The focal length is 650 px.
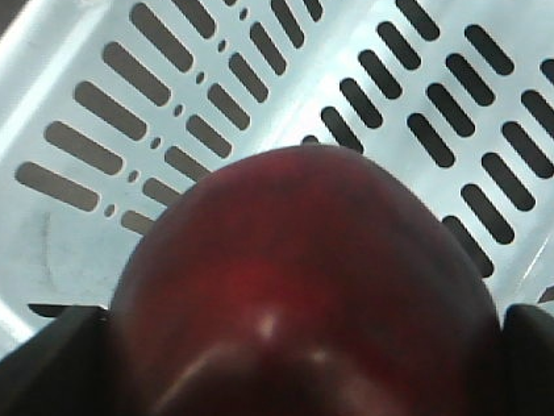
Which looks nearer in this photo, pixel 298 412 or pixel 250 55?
pixel 298 412

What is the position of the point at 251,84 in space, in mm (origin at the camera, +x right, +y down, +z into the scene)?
(-12, -58, 309)

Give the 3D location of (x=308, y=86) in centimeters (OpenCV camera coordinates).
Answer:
(1.6, -6.2, 33.2)

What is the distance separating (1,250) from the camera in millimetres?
213

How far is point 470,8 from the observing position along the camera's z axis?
0.321 m

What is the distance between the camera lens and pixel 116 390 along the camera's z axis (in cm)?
10.4

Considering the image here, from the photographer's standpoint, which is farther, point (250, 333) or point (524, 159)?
point (524, 159)

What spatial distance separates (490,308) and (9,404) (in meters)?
0.079

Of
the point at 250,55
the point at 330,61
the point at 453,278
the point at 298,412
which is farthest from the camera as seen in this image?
the point at 330,61

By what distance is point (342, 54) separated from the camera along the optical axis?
33.4cm

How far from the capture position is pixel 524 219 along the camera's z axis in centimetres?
29.4

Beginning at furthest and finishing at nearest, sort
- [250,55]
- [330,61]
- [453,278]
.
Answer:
[330,61], [250,55], [453,278]

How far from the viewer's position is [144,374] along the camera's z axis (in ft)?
0.324

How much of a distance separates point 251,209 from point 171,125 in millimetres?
171

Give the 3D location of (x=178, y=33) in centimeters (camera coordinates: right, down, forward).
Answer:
(-3.7, -6.6, 24.6)

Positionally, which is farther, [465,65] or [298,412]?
[465,65]

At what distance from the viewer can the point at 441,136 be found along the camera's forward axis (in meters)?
0.313

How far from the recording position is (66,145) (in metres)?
0.234

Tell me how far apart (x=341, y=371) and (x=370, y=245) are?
0.070 feet

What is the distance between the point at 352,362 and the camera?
0.300 feet

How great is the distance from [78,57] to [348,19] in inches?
6.38

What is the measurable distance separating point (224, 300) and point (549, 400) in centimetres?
5.6

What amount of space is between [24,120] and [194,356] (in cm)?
14.4
